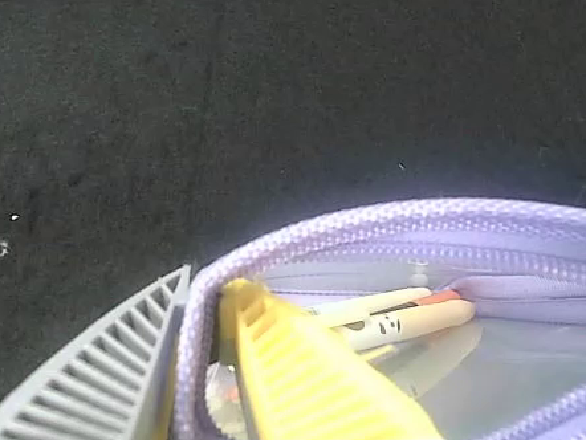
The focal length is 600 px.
(1) I need to know: is the spot at column 175, row 127 nearer the camera than the spot at column 322, row 408 is?
1. No 2. Yes
Solution: 1
(2) Need the farther of the spot at column 480, row 73 and the spot at column 577, row 432 from the camera.
1. the spot at column 577, row 432 2. the spot at column 480, row 73
Solution: 2
(3) For this image, determine the depth of the spot at column 385, row 157.
1. 19.1cm 2. 30.1cm
Solution: 2
(4) Estimate depth: the spot at column 542, row 133.
1. 16.8cm 2. 30.3cm 3. 9.3cm 4. 54.7cm
Solution: 2
(5) Depth of the spot at column 58, row 3 from the viewer?
1. 32.5cm 2. 10.5cm 3. 18.5cm
Solution: 1
(6) Q: distance between the spot at column 480, row 73 and the spot at column 175, row 127?
1. 15.9cm 2. 9.4cm 3. 26.8cm
Solution: 1
